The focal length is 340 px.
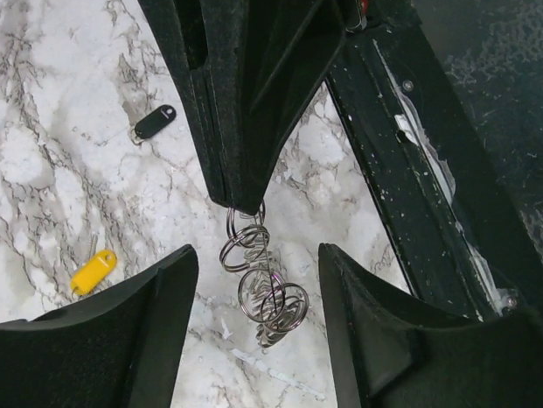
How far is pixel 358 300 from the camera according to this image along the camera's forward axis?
3.33 inches

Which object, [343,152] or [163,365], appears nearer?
[163,365]

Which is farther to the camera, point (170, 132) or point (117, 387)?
point (170, 132)

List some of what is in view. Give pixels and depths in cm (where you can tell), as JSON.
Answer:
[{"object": "yellow key", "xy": [93, 270], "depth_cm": 32.1}, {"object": "black key", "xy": [156, 123], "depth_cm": 36.3}, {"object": "keyring", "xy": [262, 288]}]

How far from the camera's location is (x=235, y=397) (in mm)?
297

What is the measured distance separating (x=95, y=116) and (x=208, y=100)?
31.9cm

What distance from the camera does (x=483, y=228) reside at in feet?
1.092

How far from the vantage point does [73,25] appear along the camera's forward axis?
1.310 ft

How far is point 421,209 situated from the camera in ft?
1.117

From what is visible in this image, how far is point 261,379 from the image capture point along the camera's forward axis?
0.301 m

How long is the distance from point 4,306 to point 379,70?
448 millimetres

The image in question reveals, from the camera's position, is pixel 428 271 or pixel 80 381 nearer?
pixel 80 381

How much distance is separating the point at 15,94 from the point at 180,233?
24.7cm

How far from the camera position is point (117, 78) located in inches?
14.99

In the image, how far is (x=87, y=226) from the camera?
13.30 inches

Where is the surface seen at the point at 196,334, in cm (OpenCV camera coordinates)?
(-6.9, 12.0, 31.1)

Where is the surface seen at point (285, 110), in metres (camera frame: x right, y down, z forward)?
(0.005, -0.035, 0.130)

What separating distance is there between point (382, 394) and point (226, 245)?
26.7cm
